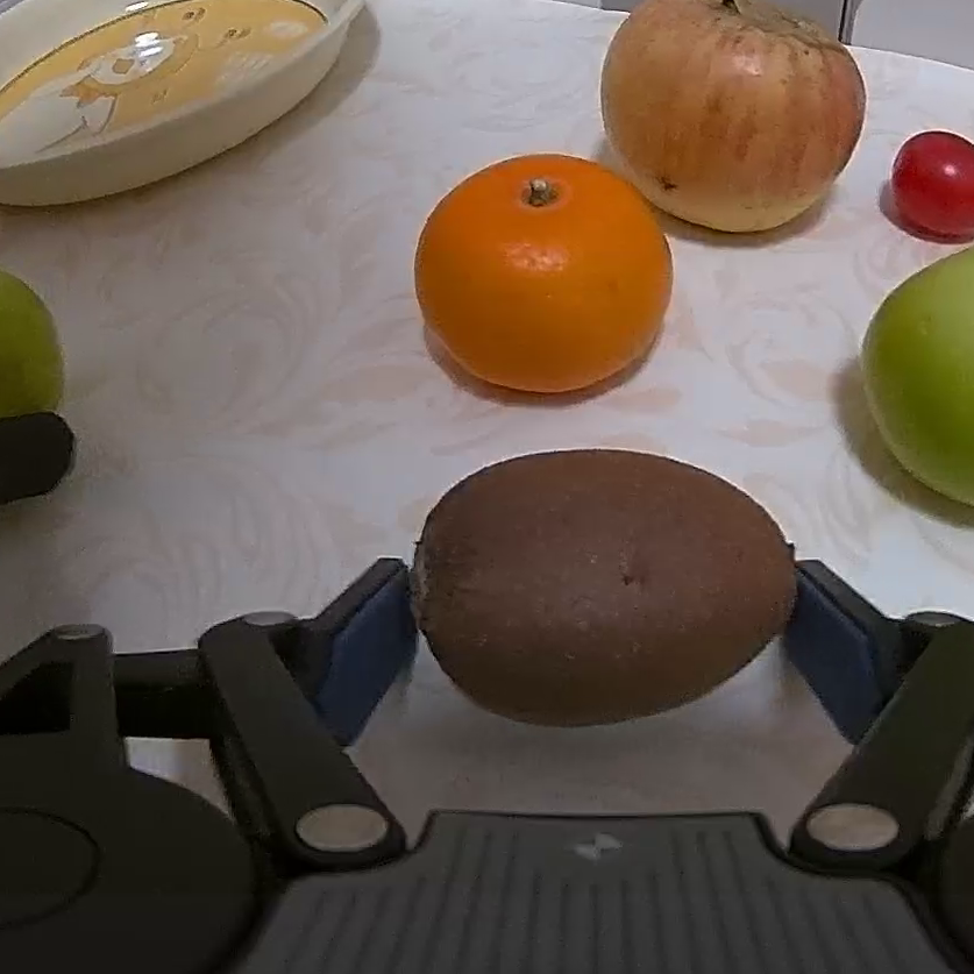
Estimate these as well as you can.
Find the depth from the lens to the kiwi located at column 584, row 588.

11.7 centimeters

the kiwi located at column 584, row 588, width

5.6 centimeters

